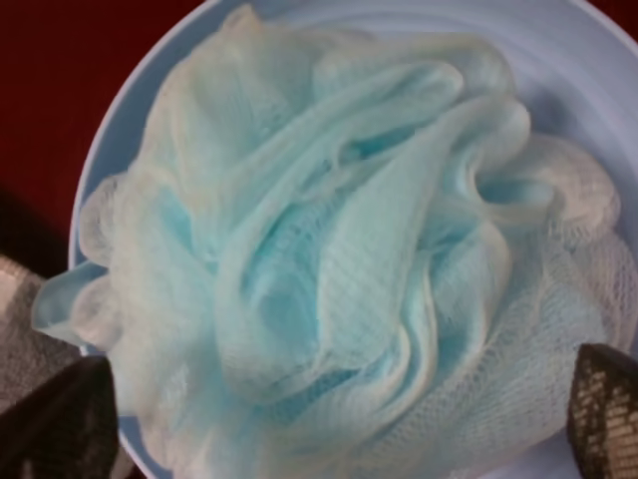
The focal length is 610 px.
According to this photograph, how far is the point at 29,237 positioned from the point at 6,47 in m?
0.076

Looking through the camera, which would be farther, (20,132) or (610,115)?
(20,132)

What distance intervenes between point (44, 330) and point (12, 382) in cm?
2.3

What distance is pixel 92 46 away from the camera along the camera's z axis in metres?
0.240

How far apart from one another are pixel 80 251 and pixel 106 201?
21mm

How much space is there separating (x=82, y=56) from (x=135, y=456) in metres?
0.154

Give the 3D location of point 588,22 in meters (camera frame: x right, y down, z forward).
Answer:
(0.085, -0.069, 0.196)

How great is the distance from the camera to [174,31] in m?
0.213

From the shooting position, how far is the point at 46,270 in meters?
0.231

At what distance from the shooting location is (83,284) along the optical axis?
0.705ft

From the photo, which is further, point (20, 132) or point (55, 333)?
point (20, 132)

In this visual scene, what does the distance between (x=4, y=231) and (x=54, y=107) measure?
52mm

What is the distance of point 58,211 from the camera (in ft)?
0.815

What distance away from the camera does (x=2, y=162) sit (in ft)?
0.818

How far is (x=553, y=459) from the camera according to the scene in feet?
0.719

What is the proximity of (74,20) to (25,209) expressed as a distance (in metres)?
0.078

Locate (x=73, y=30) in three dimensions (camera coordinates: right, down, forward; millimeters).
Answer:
(-97, -82, 240)

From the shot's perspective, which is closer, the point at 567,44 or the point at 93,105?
the point at 567,44

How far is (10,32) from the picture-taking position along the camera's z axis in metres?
0.244

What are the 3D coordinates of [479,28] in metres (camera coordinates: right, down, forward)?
(0.056, -0.075, 0.218)

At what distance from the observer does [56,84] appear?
0.243 metres
